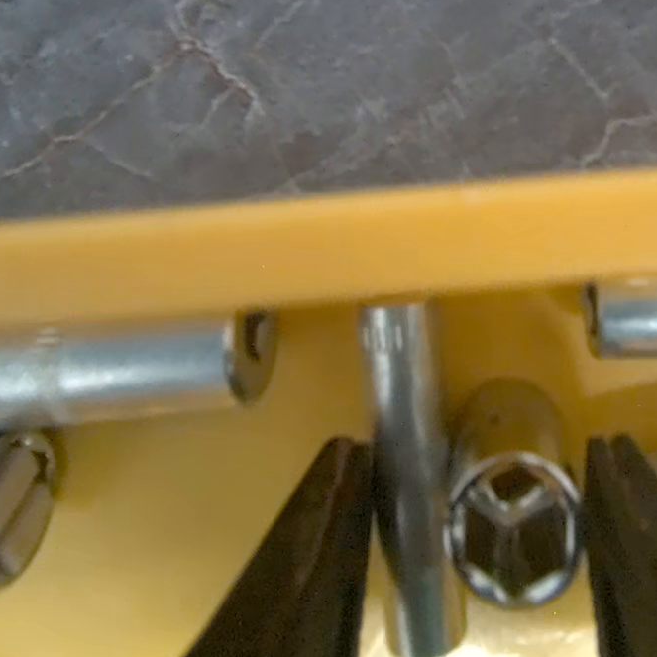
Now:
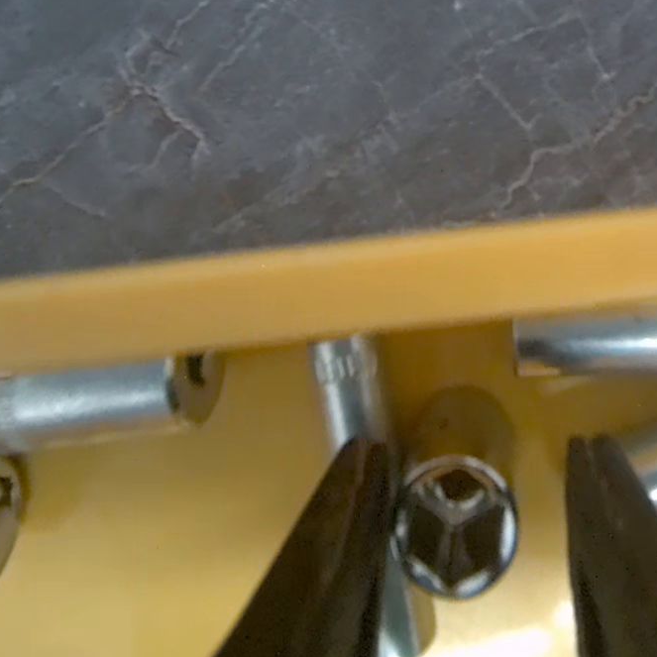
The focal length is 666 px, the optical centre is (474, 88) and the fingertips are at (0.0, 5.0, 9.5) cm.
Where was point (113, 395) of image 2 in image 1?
[166, 366]
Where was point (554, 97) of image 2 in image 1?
[633, 65]
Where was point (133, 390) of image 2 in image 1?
[187, 362]
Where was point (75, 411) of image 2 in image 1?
[125, 382]
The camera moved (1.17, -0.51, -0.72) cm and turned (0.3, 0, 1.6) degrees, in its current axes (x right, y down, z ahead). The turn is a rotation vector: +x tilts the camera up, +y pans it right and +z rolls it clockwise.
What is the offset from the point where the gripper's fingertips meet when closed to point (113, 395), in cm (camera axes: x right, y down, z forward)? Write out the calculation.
Match in image 1: (166, 366)
Lens distortion: small
Corrected for the turn = (166, 366) rotated by (-0.3, 0, -1.6) degrees = (173, 379)
Parallax in x = 173 - 113 = 60 px
Pixels from centre = 173 - 474 = -301 px
Depth = (focal length × move right - pixels from centre × move ahead) / parallax = (666 × 1.17 - (-301) × (-0.72)) / 60 = (779.22 - 216.72) / 60 = 562.5 / 60 = 9.4 cm
Right of the camera ≈ -5.1 cm
Down from the camera ≈ 4.1 cm
From the fingertips = (right, down, depth) - fingertips = (-5.1, 4.1, 9.4) - (0.0, 5.0, 9.5) = (-5.1, -0.9, -0.1) cm
Is that point where the fingertips would close? no
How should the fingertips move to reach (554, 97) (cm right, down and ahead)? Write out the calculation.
Match in image 1: (633, 65)
Lens distortion: small
Corrected for the turn = (633, 65) rotated by (-0.3, 0, -1.6) degrees = (632, 64)
Parallax in x = 632 - 554 = 78 px
Pixels from centre = 632 - 474 = 158 px
Depth = (focal length × move right - pixels from centre × move ahead) / parallax = (666 × 1.17 - 158 × (-0.72)) / 78 = (779.22 - (-113.76)) / 78 = 892.98 / 78 = 11.4 cm
Right of the camera = (x - centre x) × depth / focal length = (554 - 474) × 11.4 / 666 = 1.4 cm
Down from the camera = (y - centre y) × depth / focal length = (97 - 88) × 11.4 / 666 = 0.2 cm
From the fingertips = (right, down, depth) - fingertips = (1.4, 0.2, 11.4) - (0.0, 5.0, 9.5) = (1.4, -4.8, 1.9) cm
Is that point where the fingertips would close? no
